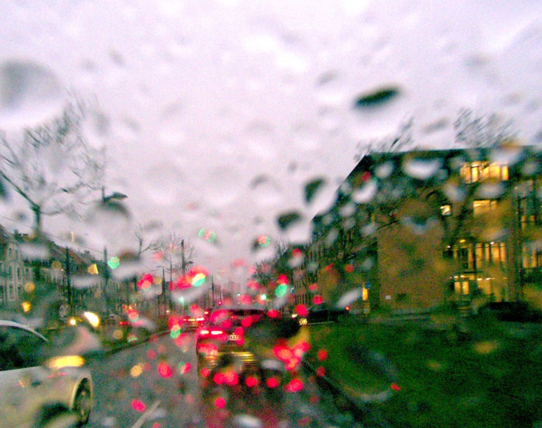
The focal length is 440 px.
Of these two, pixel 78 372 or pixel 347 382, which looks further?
pixel 347 382

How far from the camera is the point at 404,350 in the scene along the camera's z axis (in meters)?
11.2

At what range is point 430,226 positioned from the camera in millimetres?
40352

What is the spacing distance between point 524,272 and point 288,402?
39.1 m

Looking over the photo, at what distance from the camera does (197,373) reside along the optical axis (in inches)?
309

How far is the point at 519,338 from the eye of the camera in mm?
11560

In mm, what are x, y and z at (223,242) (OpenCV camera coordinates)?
(-927, 530, 8377)

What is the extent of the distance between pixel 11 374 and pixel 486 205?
1412 centimetres

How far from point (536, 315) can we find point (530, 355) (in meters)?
11.6

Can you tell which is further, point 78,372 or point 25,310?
point 25,310

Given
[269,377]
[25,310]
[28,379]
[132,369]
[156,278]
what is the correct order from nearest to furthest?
[28,379] → [269,377] → [132,369] → [156,278] → [25,310]

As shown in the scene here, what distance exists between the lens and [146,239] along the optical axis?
24.6 m

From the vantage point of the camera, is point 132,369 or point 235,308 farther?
point 132,369

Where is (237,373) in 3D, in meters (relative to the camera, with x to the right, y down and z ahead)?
(-0.64, 2.99, 8.00)

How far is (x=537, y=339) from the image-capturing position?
426 inches

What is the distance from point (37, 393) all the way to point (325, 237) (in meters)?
22.7

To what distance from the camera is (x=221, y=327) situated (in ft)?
26.9

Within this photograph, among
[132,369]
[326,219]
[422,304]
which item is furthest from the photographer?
[422,304]

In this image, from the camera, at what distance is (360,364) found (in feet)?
31.0

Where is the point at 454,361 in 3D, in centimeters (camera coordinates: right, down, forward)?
(380, 304, 912)

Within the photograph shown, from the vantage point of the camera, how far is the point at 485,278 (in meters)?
45.0

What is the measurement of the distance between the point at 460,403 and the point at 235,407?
3.99 m

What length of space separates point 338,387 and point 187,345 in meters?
2.91
